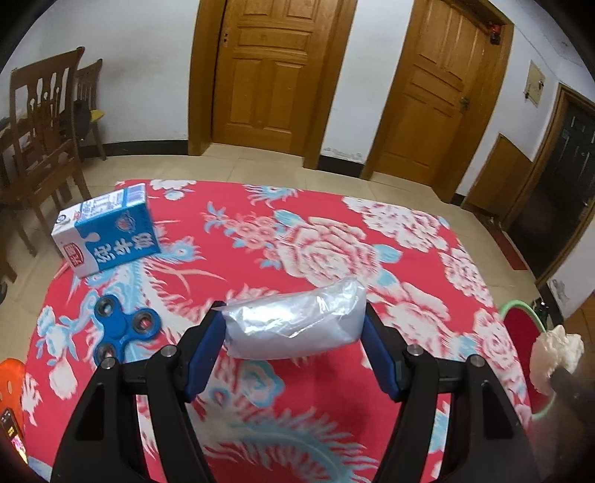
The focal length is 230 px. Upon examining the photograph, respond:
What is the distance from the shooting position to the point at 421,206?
1.603m

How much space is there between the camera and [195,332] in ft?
0.265

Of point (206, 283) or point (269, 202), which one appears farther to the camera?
point (269, 202)

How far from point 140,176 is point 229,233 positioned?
148.8 cm

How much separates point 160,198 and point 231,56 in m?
1.656

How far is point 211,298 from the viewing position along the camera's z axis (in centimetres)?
18.4

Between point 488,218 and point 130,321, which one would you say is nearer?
point 130,321

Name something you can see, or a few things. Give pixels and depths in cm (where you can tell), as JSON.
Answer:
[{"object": "bin", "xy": [521, 320]}, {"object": "clear plastic bag", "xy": [294, 325]}, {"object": "milk carton", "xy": [106, 232], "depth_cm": 15.5}, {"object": "paper ball", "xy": [554, 353]}, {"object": "table", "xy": [231, 420], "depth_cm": 11.7}, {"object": "blue spinner", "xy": [121, 329], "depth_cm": 13.3}]

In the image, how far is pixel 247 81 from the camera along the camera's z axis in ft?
4.455

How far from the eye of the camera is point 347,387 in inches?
5.82

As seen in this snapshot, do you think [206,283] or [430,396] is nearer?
[430,396]

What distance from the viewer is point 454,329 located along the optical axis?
0.196 m

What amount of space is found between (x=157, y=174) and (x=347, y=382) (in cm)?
162.6

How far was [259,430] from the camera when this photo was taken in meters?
0.116

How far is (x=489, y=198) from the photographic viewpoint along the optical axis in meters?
1.685

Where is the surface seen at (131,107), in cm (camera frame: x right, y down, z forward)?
(-125.0, -105.9, 116.1)

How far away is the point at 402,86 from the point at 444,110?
2.026 feet

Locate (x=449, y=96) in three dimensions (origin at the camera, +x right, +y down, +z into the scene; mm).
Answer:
(1306, -1267, 1295)
